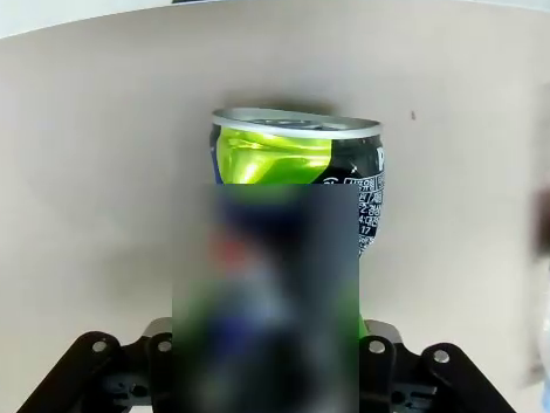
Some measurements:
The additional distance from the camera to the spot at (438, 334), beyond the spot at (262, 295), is 0.087 meters.
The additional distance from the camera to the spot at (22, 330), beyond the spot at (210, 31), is 0.024 meters.
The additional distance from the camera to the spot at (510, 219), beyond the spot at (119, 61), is 0.034 meters.
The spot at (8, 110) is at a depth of 0.139 meters.
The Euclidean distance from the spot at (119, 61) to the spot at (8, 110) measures 0.050 meters.
